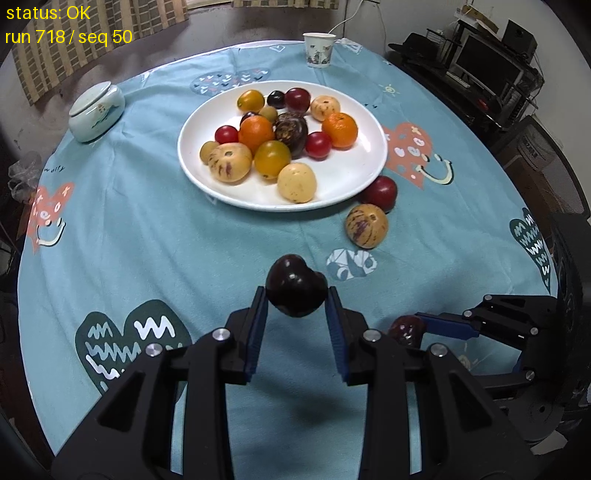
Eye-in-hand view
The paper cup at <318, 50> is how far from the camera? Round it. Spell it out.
thirty-seven centimetres
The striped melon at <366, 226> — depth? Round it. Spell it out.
nineteen centimetres
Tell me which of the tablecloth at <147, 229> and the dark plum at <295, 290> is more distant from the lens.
the tablecloth
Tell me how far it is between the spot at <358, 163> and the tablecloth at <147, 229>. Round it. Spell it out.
twenty-five centimetres
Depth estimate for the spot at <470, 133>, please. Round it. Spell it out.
thirty-four centimetres
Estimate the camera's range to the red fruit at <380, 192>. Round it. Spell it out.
twenty-one centimetres
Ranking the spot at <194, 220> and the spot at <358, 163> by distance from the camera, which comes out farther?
the spot at <358, 163>
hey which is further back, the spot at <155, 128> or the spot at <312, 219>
the spot at <155, 128>
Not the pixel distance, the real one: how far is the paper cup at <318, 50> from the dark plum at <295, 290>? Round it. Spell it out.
fifty centimetres
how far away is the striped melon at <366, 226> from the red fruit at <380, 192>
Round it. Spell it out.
five centimetres
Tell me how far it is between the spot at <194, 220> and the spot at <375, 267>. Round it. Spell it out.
nineteen centimetres
